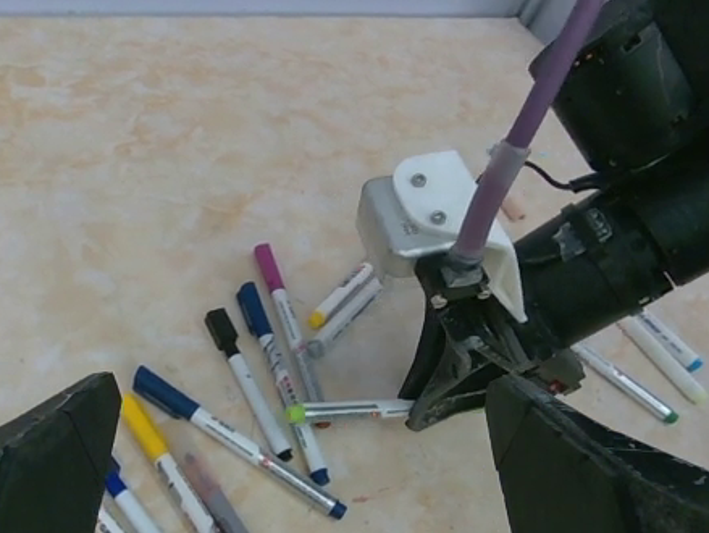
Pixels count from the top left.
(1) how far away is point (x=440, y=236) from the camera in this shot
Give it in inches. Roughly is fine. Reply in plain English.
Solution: Point (x=440, y=236) sits 9 in from the camera.
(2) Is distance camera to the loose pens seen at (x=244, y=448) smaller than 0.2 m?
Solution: no
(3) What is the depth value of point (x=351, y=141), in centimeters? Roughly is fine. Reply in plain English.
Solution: The z-distance from the camera to point (x=351, y=141) is 57 cm.
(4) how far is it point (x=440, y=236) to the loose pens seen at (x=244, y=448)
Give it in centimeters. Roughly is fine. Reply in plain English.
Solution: The estimated distance from the loose pens seen at (x=244, y=448) to point (x=440, y=236) is 18 cm.
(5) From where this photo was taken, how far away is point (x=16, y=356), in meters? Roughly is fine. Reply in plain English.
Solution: Point (x=16, y=356) appears at a camera distance of 0.34 m.
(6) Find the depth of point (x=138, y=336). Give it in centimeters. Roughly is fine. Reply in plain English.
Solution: The estimated depth of point (x=138, y=336) from the camera is 37 cm.
